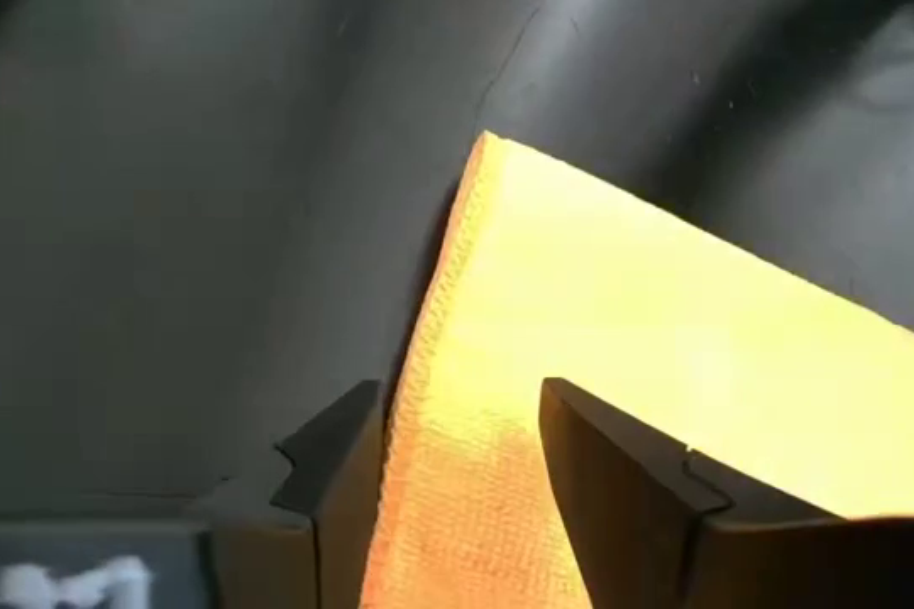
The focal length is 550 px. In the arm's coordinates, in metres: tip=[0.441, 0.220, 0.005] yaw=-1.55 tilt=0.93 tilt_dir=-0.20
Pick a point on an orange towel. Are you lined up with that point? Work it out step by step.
Orange towel: pixel (586, 293)
Going straight down, the gripper lands at: (441, 417)
Gap right in the image: about 0.041 m
Gap up in the image: about 0.037 m
Image right, in the arm's axes = (cos(yaw), sin(yaw)) = (cos(-1.55), sin(-1.55)) = (0.021, -1.000)
Image up, in the arm's axes = (-sin(yaw), cos(yaw)) = (1.000, 0.021)
Move = gap right * image right + gap up * image up = 0.041 * (0.021, -1.000) + 0.037 * (1.000, 0.021) = (0.038, -0.040) m
Goal = tip + move = (0.441, 0.220) + (0.038, -0.040) = (0.479, 0.180) m
Distance to move = sqrt(0.038^2 + (-0.040)^2) = 0.055 m
Lined up (within 0.02 m)? 0.055 >= 0.02, so no
